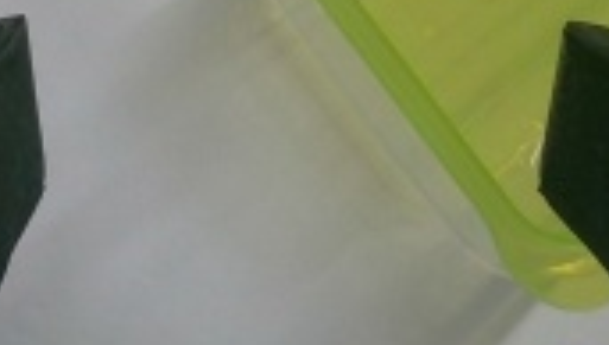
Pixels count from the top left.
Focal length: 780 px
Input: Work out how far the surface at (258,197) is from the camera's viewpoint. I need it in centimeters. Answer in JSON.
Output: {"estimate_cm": 17.9}
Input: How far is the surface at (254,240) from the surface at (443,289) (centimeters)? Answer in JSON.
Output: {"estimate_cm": 4.8}
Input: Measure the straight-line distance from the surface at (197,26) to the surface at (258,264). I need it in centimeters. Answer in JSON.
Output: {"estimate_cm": 5.7}
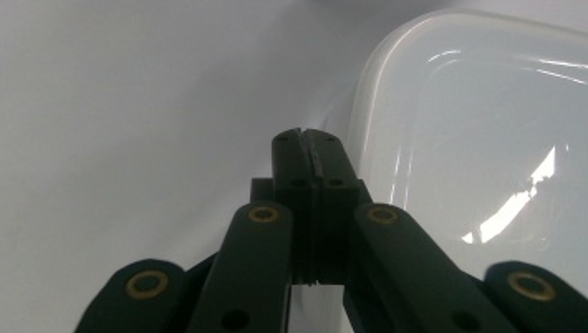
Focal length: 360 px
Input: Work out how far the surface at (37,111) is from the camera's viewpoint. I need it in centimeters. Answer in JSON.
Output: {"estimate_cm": 13.7}
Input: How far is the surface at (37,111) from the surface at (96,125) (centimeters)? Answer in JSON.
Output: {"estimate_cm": 2.3}
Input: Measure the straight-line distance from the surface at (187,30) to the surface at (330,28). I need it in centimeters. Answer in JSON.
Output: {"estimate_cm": 6.2}
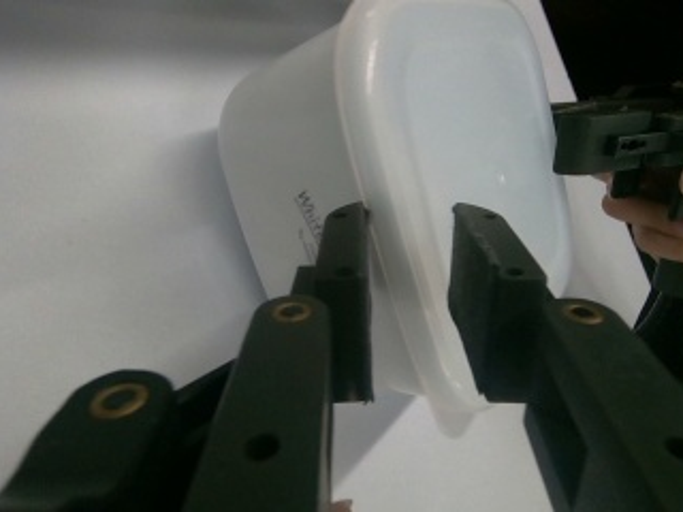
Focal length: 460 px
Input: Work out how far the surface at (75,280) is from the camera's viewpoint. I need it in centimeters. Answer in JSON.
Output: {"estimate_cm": 12.1}
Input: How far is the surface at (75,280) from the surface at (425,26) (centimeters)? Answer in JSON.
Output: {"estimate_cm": 11.1}
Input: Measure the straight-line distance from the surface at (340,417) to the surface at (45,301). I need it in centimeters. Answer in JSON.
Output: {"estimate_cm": 9.7}
